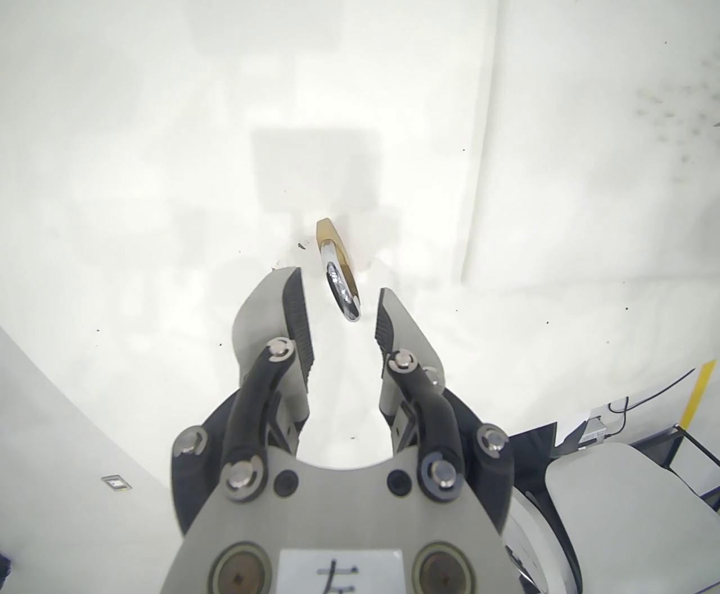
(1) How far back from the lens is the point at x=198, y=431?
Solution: 0.070 m
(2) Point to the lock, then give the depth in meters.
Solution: x=336, y=262, 0.120 m
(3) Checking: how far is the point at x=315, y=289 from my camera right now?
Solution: 0.175 m
